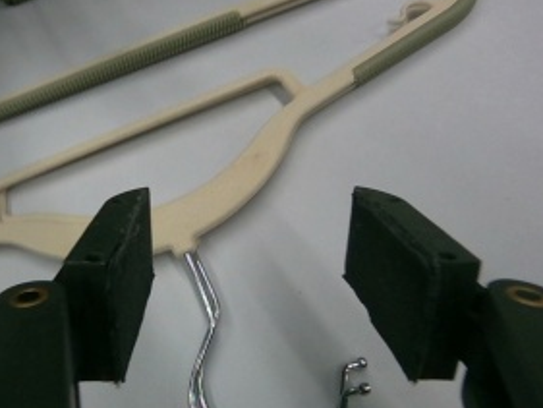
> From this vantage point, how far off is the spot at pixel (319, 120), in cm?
19.5 cm
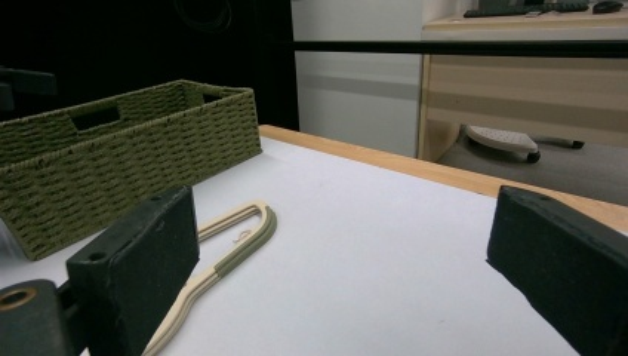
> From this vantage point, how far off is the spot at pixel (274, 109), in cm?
159.6 cm
